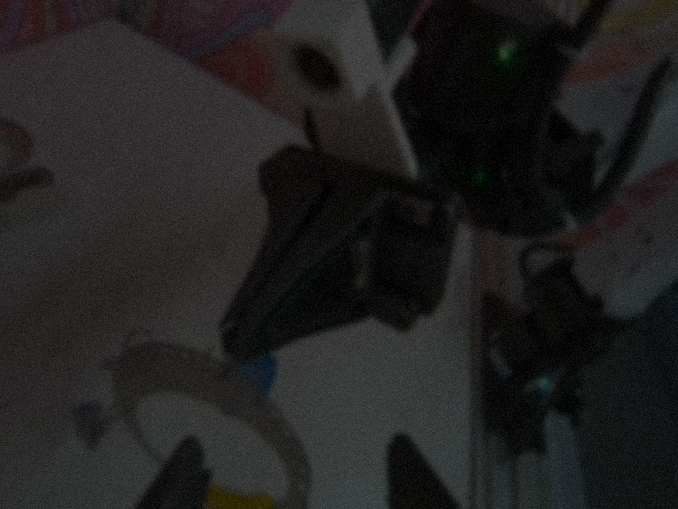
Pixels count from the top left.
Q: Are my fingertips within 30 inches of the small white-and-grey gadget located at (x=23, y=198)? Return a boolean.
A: true
